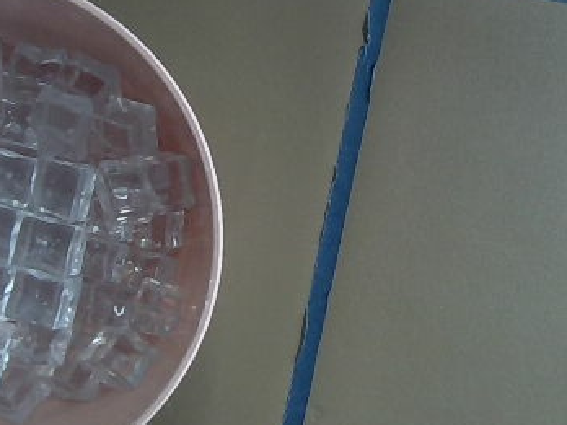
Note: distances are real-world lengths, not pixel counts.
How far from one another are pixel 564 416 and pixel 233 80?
234mm

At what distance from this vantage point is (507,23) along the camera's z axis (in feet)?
1.218

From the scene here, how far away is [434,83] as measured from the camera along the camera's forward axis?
14.66 inches

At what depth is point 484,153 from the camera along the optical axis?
37.3 centimetres

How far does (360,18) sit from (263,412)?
7.95 inches

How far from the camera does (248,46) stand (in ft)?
1.225

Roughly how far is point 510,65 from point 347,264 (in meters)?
0.127

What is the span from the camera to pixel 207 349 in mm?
376

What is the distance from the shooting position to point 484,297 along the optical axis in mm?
374

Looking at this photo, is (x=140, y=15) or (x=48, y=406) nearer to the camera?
(x=48, y=406)

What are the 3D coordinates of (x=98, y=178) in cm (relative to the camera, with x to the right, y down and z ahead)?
(-7.9, -1.5, 32.2)

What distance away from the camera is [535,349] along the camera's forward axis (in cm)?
37.4

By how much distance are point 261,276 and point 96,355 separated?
89mm

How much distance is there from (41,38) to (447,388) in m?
0.252

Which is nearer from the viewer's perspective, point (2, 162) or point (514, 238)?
point (2, 162)

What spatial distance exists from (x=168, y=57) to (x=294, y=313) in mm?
142

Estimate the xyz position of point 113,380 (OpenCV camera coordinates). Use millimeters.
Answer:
(-74, 73, 330)

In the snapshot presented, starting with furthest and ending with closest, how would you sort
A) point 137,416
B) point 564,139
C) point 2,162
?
point 564,139
point 2,162
point 137,416

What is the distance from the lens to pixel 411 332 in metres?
0.375

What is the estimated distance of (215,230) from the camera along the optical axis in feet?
0.935

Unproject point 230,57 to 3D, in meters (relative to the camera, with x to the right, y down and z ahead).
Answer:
(-0.026, -0.077, 0.374)

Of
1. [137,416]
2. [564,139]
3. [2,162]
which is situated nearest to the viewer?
[137,416]

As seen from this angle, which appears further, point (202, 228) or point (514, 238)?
point (514, 238)
